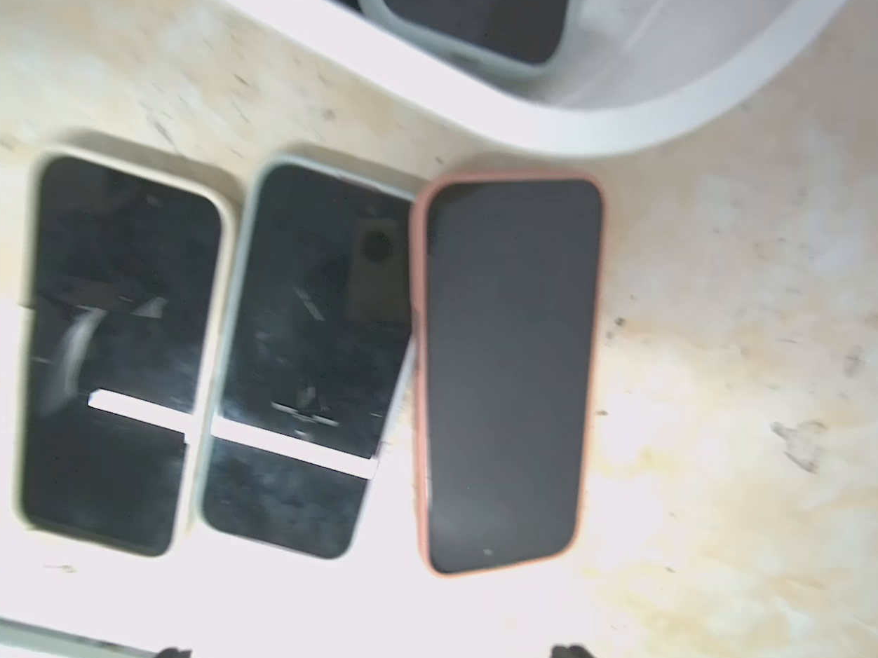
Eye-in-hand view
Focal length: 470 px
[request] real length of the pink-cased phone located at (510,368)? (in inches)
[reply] 6.1 in
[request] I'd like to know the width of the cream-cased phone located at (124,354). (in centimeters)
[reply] 7.1 cm
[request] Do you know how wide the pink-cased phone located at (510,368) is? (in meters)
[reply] 0.071 m
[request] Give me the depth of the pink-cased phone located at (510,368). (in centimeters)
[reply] 19.1 cm
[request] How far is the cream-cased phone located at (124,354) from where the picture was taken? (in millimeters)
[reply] 188 mm
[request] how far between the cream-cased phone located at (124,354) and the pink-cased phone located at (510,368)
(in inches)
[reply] 6.1 in
